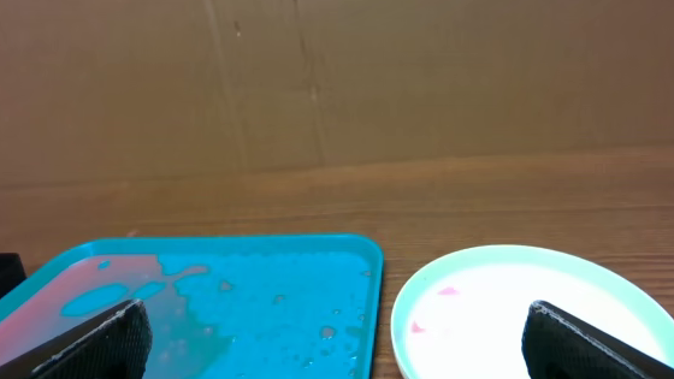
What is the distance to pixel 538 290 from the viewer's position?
32.9cm

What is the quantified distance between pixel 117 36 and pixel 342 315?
0.588 meters

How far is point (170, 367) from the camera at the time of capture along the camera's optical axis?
322mm

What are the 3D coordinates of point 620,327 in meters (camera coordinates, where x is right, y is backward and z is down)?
(0.205, -0.283, 0.100)

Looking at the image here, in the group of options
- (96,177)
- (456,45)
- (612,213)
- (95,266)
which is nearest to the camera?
(612,213)

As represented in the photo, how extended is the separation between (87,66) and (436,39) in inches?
23.05

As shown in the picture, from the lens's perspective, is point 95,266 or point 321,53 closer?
point 95,266

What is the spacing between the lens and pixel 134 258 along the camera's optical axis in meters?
0.486

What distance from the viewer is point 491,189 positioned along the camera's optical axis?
506mm

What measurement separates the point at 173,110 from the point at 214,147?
94 mm

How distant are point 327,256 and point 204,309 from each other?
0.444ft

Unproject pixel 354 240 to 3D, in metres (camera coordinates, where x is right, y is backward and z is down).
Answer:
(0.019, -0.422, 0.054)

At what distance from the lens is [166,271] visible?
0.448m

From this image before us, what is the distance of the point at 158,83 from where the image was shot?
65.3 cm

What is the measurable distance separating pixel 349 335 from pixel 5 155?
33.74 inches

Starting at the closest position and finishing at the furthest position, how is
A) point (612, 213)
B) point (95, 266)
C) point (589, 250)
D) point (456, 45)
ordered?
1. point (589, 250)
2. point (612, 213)
3. point (95, 266)
4. point (456, 45)

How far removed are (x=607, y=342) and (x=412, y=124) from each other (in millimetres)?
553

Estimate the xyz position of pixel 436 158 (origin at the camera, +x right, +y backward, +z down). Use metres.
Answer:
(0.157, -0.617, -0.050)

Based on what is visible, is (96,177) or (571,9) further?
(96,177)

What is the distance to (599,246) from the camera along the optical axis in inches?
14.83

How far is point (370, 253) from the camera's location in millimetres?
408

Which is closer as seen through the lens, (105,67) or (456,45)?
(456,45)

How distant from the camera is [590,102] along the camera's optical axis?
0.541m
